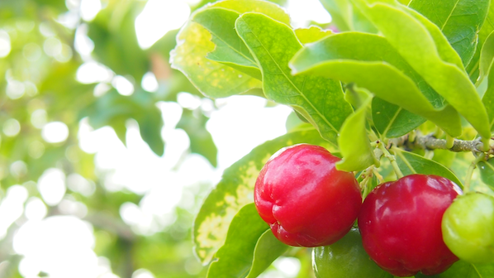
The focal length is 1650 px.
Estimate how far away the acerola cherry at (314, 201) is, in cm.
31.4
